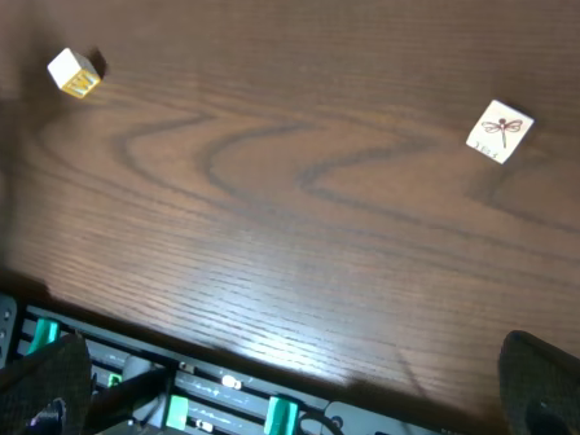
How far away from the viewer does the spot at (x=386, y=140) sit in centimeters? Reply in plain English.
The depth of the spot at (x=386, y=140) is 33.7 centimetres.
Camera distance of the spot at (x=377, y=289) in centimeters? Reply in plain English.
The depth at the spot at (x=377, y=289) is 32.9 centimetres.
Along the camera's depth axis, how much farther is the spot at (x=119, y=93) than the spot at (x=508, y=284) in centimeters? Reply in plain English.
Along the optical axis, the spot at (x=119, y=93) is offset behind the spot at (x=508, y=284) by 11.3 centimetres.
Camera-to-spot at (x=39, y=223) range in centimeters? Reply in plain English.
The distance from the camera to the spot at (x=39, y=223) is 42.9 centimetres.
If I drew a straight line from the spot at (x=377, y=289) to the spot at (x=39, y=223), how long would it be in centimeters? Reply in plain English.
The distance separating the spot at (x=377, y=289) and the spot at (x=39, y=223) is roughly 34.4 centimetres.
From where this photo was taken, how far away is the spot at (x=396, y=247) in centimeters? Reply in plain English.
From where the picture was taken, the spot at (x=396, y=247) is about 32.7 centimetres away.
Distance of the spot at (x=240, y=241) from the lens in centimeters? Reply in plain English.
The spot at (x=240, y=241) has a depth from the camera of 36.5 centimetres.
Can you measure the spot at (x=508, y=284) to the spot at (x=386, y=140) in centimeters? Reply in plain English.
Straight-line distance, the spot at (x=508, y=284) to the spot at (x=386, y=140): 14.0 centimetres.
